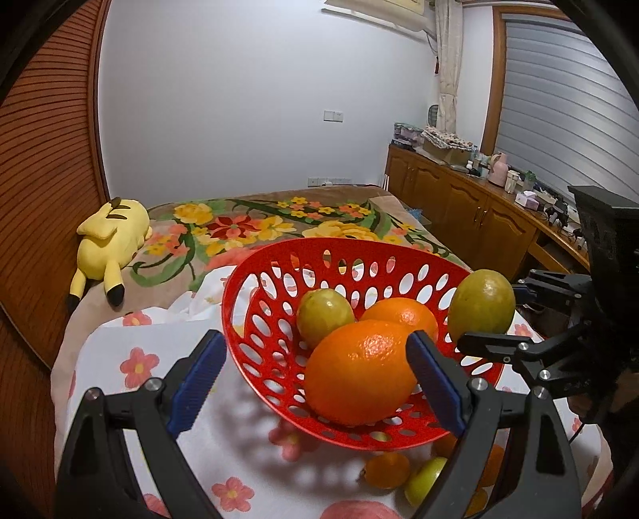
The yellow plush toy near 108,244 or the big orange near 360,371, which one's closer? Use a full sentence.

When the big orange near 360,371 and the yellow plush toy near 108,244 are compared by distance to the camera, the closer is the big orange.

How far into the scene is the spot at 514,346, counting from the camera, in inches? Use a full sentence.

The range from the camera to the spot at 514,346 is 4.4 inches.

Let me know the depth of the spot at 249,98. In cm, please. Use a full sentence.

The range from the camera to the spot at 249,98 is 147.4 centimeters.

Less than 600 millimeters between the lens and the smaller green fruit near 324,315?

yes

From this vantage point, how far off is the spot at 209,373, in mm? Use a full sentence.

The distance between the lens and the spot at 209,373 is 89 millimeters.

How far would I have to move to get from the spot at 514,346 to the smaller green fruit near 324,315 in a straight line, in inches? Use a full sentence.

A string stretched from the spot at 514,346 to the smaller green fruit near 324,315 would measure 6.6 inches.

